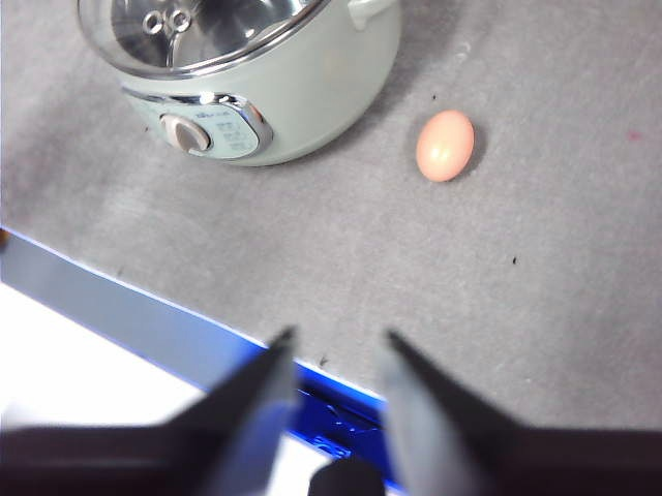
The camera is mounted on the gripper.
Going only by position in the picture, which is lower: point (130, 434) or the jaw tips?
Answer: Point (130, 434).
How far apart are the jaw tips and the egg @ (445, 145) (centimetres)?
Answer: 25.9 centimetres.
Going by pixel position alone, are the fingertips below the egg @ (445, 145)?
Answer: Yes.
